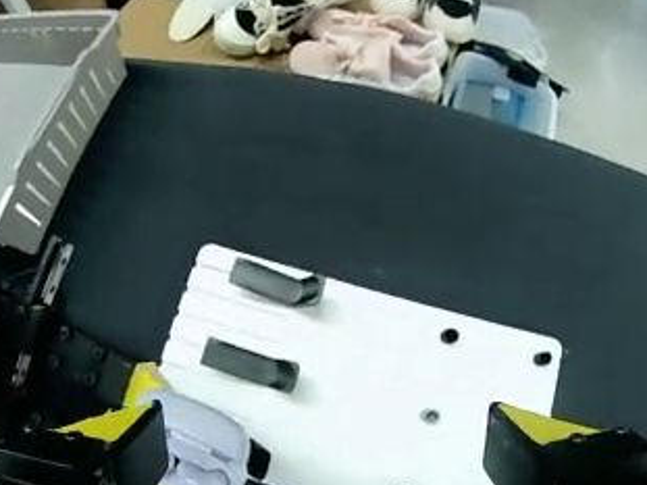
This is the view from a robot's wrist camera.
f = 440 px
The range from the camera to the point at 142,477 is 8 centimetres.
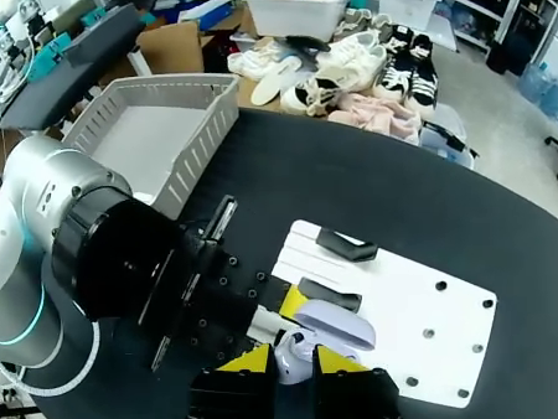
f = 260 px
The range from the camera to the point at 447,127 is 131 centimetres.
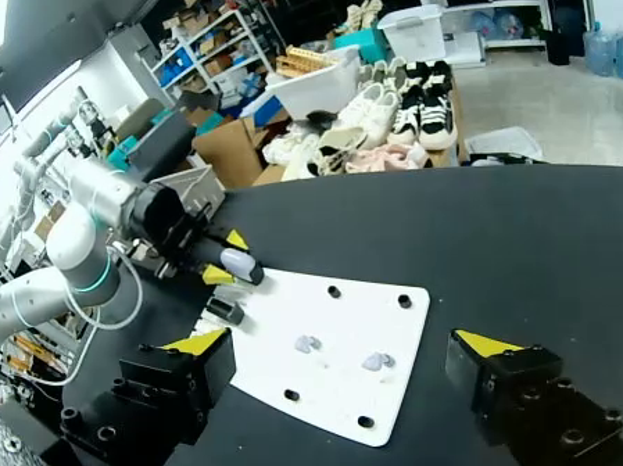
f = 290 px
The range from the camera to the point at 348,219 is 40 centimetres.
